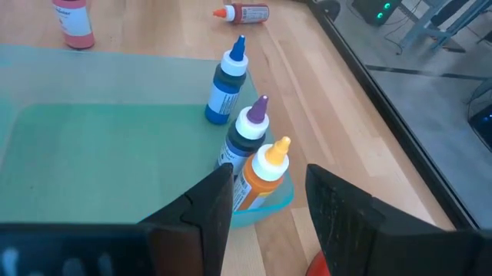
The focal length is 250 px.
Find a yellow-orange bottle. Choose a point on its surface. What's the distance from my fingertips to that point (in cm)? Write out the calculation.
Where the fingertips would meet: pixel (269, 180), depth ~ 10.9 cm
Yellow-orange bottle: pixel (260, 179), depth ~ 20.3 cm
Ahead = object depth - fingertip depth = 20.3 - 10.9 = 9.4 cm
Right of the fingertips ~ 0.1 cm
Down from the fingertips ~ 1.5 cm
Straight-line distance = sqrt(ahead**2 + right**2 + down**2) = sqrt(9.4**2 + 0.1**2 + 1.5**2) = 9.5 cm
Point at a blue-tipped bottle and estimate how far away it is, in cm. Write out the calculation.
Position in the image: (229, 77)
Edges: (214, 75), (243, 83)
Size in the image = sqrt((243 - 214)**2 + (83 - 75)**2) = 30 px
Actual size ~ 3.2 cm
Depth = focal length * actual size / size in the image = 250 * 3.2 / 30 = 26.7 cm
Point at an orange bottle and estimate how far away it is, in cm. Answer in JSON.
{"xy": [240, 14], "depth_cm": 46.5}
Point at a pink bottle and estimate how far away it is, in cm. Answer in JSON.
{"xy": [81, 25], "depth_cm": 31.3}
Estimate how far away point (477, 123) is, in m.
2.069
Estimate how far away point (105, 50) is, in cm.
34.8
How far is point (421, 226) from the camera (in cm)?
5.9
